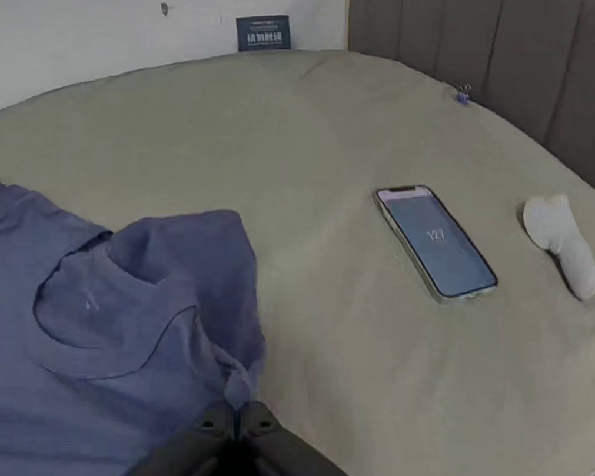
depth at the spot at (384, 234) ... 308 mm
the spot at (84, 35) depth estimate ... 783 mm
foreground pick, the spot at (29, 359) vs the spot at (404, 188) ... The spot at (29, 359)
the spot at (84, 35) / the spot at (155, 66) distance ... 263 mm
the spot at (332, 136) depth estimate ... 443 mm
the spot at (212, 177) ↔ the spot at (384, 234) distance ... 196 mm
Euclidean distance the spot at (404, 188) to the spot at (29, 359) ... 379 mm
